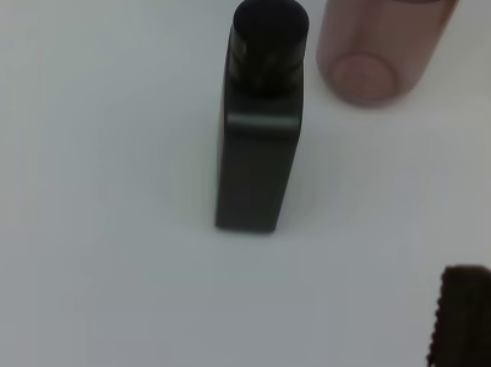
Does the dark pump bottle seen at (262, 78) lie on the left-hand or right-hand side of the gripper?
Right.
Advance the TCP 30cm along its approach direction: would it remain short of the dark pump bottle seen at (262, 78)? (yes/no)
No.
